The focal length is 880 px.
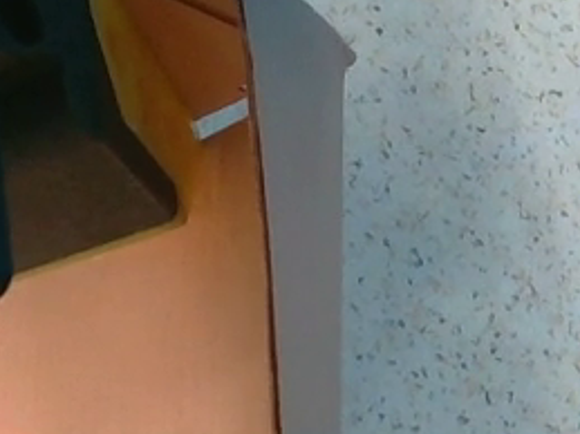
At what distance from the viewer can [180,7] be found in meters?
0.112

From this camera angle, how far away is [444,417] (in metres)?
0.246

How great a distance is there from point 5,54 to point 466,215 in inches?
8.09

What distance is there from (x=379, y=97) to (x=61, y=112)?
0.613 feet

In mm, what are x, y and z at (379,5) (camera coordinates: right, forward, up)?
(27, 272, 65)

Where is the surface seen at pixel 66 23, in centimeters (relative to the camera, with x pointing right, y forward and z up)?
(-2.2, 8.8, 1.9)

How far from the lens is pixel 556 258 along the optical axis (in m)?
0.284

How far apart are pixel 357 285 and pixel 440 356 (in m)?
0.034

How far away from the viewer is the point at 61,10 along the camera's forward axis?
88mm

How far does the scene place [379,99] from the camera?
263mm

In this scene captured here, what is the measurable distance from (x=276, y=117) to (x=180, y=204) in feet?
0.091

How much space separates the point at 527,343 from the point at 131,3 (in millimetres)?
195

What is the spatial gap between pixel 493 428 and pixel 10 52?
0.684 feet

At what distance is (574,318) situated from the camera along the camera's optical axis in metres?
0.282

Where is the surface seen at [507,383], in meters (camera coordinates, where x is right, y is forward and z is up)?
(0.065, 0.261, -0.050)

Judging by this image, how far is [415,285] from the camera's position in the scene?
25.2 cm

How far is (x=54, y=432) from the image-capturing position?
0.146 m

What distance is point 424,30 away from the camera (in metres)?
0.279
